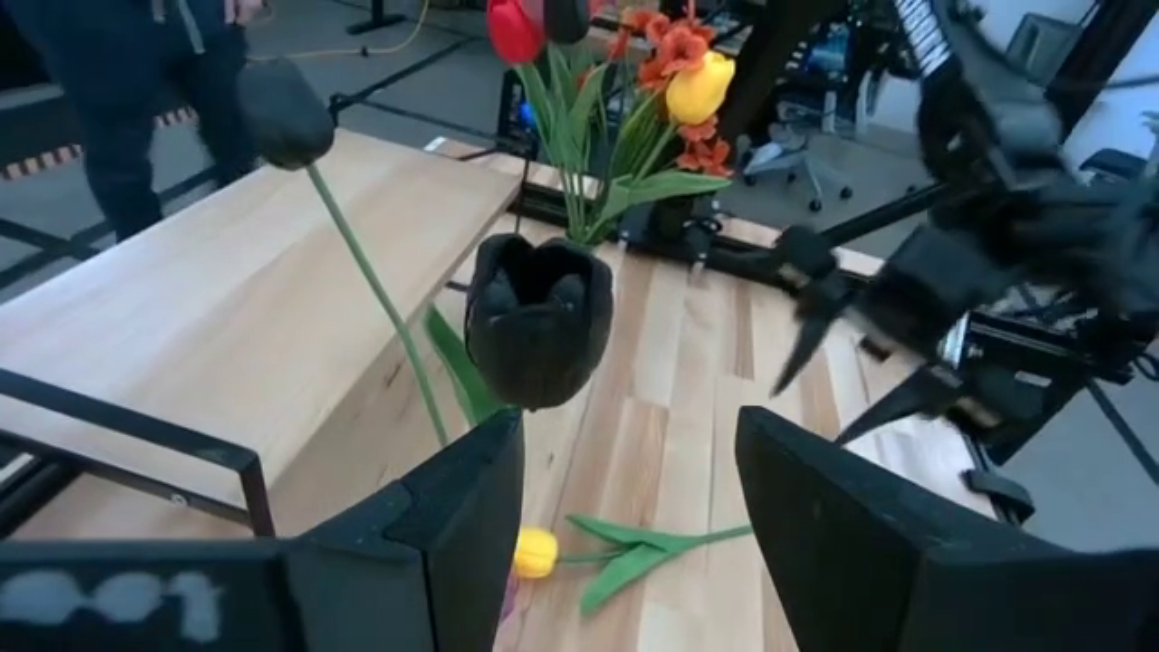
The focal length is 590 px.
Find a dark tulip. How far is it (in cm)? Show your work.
Pixel: (283, 109)
Opposite edges: (259, 63), (309, 164)
Apparent size = √((309 − 259)² + (164 − 63)²) = 113 px
Actual size ≈ 4.9 cm
Distance = focal length × actual size ÷ apparent size = 590 × 4.9 ÷ 113 = 25.6 cm
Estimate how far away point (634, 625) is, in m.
0.397
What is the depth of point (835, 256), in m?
0.404
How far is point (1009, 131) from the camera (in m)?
0.378
